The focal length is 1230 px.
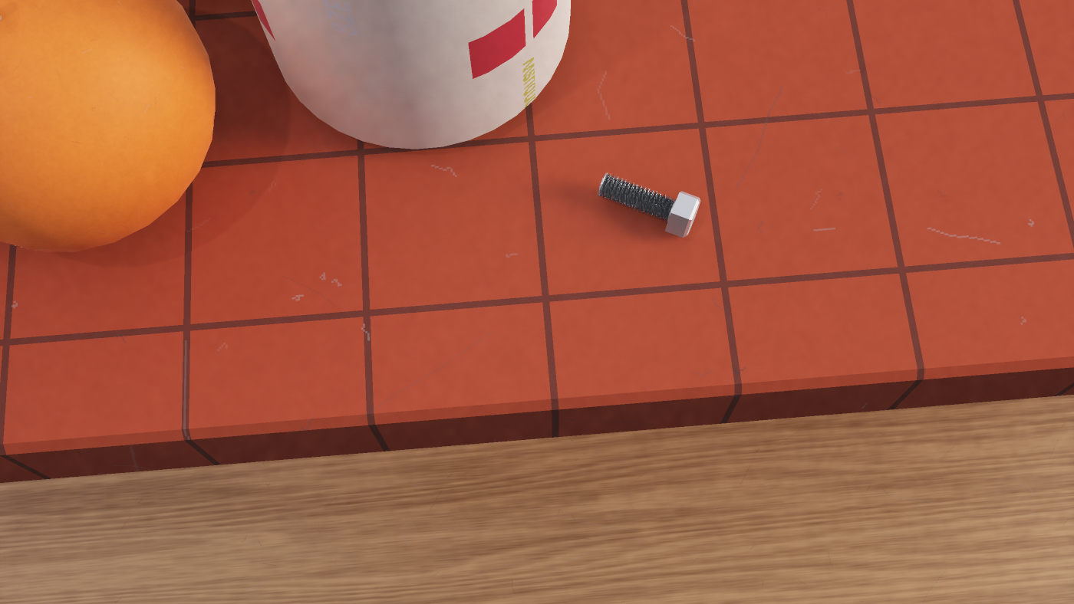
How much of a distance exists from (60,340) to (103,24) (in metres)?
0.077

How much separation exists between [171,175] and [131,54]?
0.088ft

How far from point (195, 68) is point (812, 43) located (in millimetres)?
146

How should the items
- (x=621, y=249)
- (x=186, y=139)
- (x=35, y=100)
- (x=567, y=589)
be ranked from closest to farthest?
(x=35, y=100) → (x=186, y=139) → (x=621, y=249) → (x=567, y=589)

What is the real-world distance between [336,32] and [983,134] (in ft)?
0.505

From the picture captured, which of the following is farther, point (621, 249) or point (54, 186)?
point (621, 249)

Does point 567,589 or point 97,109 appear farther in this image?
point 567,589

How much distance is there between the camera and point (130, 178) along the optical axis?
0.814 ft

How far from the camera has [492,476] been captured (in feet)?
2.933

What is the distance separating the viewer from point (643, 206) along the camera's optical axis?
281 millimetres

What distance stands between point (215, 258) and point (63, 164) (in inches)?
2.03

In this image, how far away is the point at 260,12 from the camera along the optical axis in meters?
0.261

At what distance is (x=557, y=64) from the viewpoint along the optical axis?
0.292m

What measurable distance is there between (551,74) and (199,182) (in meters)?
0.087

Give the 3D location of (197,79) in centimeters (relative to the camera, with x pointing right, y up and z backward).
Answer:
(-7.1, 4.7, -25.8)

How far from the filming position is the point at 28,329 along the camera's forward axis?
279mm

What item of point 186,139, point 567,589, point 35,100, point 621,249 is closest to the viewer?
point 35,100

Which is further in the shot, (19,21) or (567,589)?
(567,589)

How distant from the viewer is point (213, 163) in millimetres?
293

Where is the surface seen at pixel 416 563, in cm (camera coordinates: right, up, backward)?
(-8.5, -18.6, -87.4)

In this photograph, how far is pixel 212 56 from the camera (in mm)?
302

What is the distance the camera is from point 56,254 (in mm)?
285

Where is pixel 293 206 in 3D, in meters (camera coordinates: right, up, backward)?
(-0.057, 0.022, -0.288)
